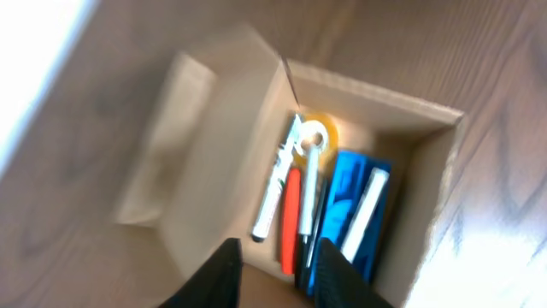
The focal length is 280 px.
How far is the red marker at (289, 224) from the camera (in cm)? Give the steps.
Real span ≈ 10.2 cm
Opposite edges: (285, 274), (294, 168)
Span in the image = √((294 − 285)² + (274 − 168)²) = 106 px
Distance from the camera = focal length × real span / span in the image = 280 × 10.2 / 106 = 26.9 cm
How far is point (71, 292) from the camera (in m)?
0.323
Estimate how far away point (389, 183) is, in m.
0.278
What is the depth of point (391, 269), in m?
0.219
